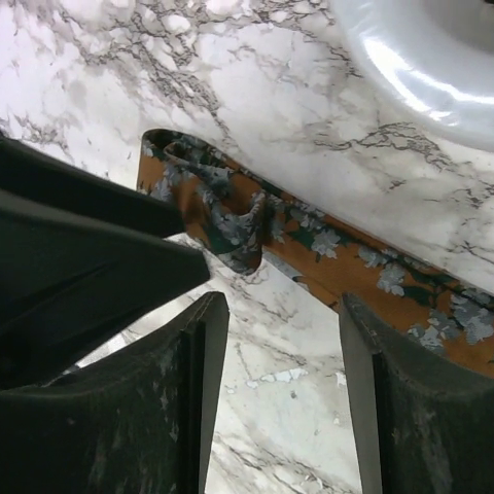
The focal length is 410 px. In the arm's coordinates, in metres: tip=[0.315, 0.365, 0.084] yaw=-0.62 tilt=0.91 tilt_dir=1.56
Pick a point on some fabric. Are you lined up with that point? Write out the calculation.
Fabric: pixel (246, 220)
Where the gripper would land, going straight down: (348, 276)
Offset right in the image ~ -0.039 m
Offset up in the image ~ 0.027 m
Image right, in the arm's axes = (cos(yaw), sin(yaw)) = (cos(-0.62), sin(-0.62)) = (0.814, -0.581)
Image up, in the arm's axes = (-sin(yaw), cos(yaw)) = (0.581, 0.814)
Move = offset right * image right + offset up * image up = -0.039 * (0.814, -0.581) + 0.027 * (0.581, 0.814) = (-0.016, 0.045) m
Target = tip + move = (0.315, 0.365) + (-0.016, 0.045) = (0.299, 0.410) m
Distance to move = sqrt((-0.016)**2 + 0.045**2) = 0.048 m
Lined up (within 0.02 m)? 0.048 >= 0.02, so no
